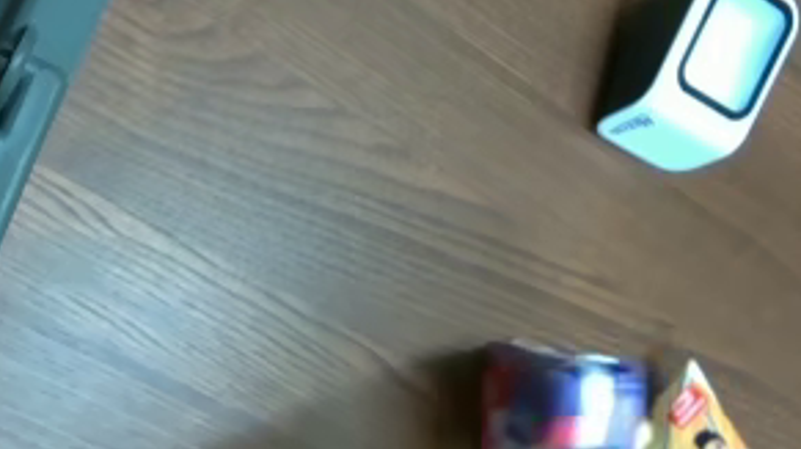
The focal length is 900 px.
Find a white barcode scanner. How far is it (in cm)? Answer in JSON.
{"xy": [711, 28], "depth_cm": 57.4}
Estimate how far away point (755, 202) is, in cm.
69.6
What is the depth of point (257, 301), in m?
0.515
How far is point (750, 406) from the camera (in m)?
0.676
